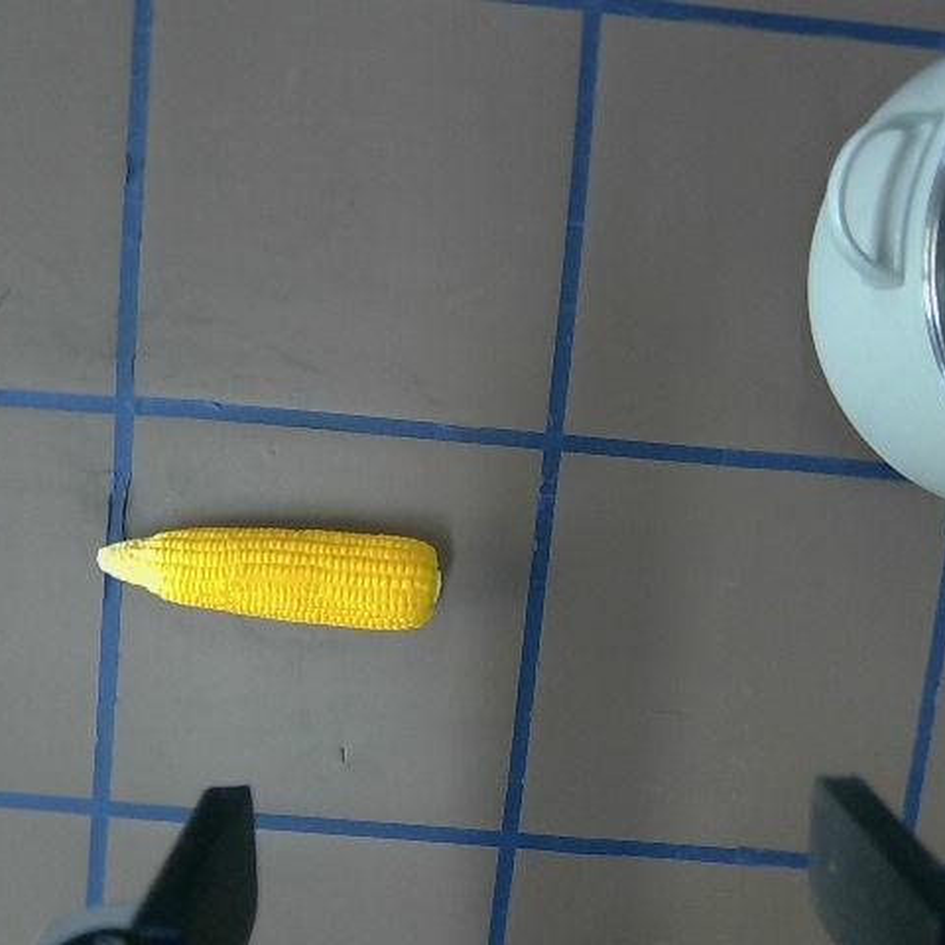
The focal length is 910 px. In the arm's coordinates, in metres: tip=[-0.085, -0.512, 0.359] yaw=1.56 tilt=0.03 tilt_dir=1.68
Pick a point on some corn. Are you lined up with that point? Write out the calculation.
Corn: at (337, 579)
Going straight down, the gripper lands at: (460, 511)
Error right in the image: about -0.066 m
Error up in the image: about -0.029 m
Image right, in the arm's axes = (cos(yaw), sin(yaw)) = (cos(1.56), sin(1.56)) = (0.011, 1.000)
Image up, in the arm's axes = (-sin(yaw), cos(yaw)) = (-1.000, 0.011)
Move = error right * image right + error up * image up = -0.066 * (0.011, 1.000) + (-0.029) * (-1.000, 0.011) = (0.028, -0.066) m
Target = tip + move = (-0.085, -0.512) + (0.028, -0.066) = (-0.057, -0.578) m
Length of the move = sqrt(0.028^2 + (-0.066)^2) = 0.072 m
Lined up (within 0.02 m)? 0.072 >= 0.02, so no
